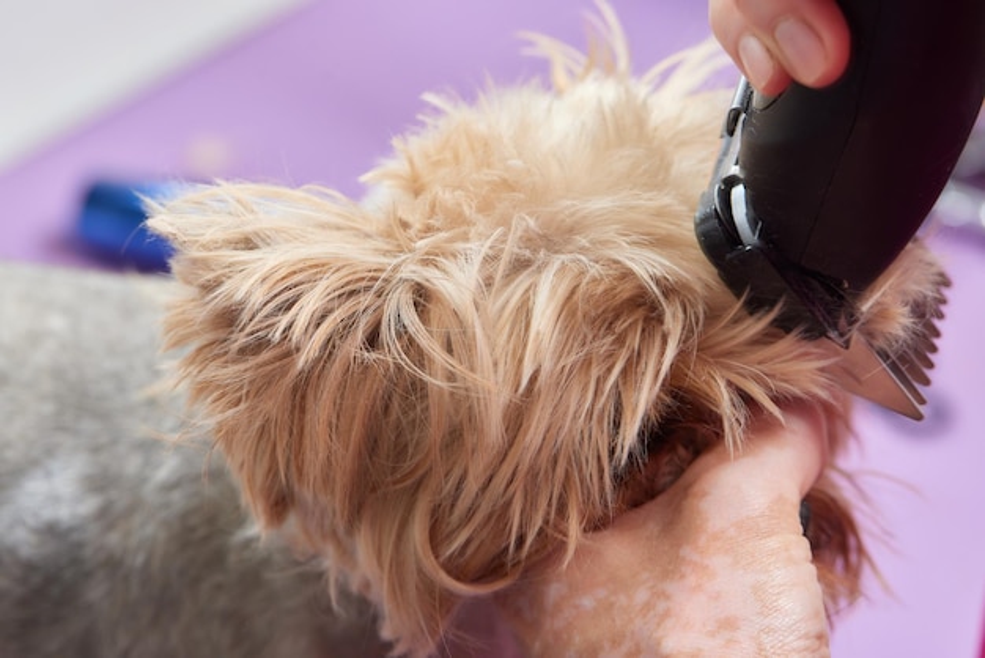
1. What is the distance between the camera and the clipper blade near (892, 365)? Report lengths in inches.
14.8 in
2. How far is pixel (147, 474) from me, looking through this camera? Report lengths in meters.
0.494 m
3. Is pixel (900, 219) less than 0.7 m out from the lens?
Yes
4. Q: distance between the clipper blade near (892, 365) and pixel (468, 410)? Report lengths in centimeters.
9.8 cm
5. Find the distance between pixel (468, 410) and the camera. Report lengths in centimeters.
36.4 cm
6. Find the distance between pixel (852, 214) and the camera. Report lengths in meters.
0.340 m
